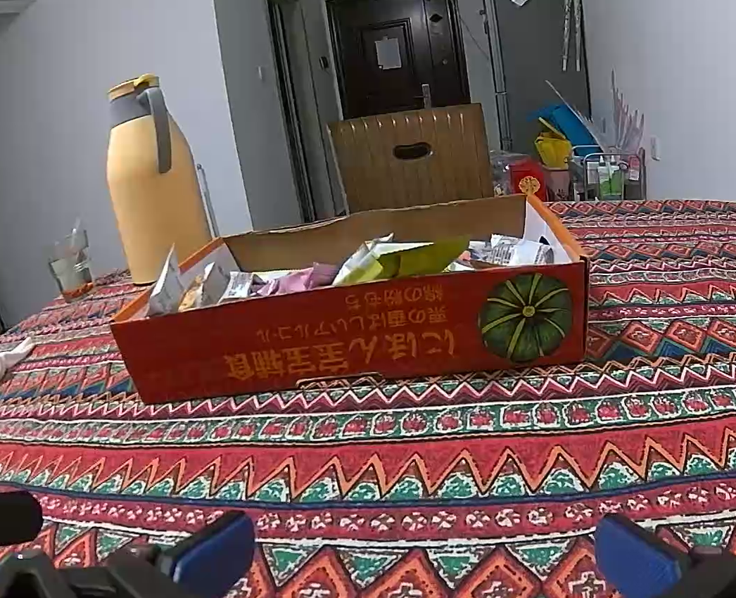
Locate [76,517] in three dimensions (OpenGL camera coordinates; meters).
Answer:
(-0.177, -0.118, -0.255)

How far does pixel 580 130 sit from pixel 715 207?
2.033 meters

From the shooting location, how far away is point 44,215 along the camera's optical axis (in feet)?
10.344

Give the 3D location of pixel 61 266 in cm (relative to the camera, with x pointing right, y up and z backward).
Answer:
(-50.4, 7.5, -75.9)

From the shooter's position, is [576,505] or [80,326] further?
[80,326]

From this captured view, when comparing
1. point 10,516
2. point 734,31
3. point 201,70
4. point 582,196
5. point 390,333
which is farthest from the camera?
point 201,70

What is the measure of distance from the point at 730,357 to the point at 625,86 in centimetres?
213.8

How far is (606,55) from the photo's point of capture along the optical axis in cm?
219.5

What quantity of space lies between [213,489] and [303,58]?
429.7 cm

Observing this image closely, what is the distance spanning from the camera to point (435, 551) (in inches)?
7.66

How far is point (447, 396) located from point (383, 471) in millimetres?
72

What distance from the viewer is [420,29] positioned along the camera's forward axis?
14.371 feet

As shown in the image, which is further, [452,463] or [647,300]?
[647,300]

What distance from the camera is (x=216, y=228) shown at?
9.929 ft

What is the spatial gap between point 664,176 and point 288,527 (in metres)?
1.885

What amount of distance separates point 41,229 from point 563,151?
11.084 feet

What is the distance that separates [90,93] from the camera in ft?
9.166

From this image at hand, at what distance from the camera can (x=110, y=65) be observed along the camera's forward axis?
2716mm

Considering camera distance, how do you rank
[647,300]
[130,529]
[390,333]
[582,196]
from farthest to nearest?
[582,196] > [647,300] > [390,333] > [130,529]

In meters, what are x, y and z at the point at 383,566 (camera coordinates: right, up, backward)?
(0.004, -0.107, -0.192)

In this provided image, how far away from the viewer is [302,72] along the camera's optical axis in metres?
3.996

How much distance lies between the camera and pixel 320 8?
439.0cm

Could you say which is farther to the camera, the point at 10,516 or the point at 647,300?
the point at 647,300
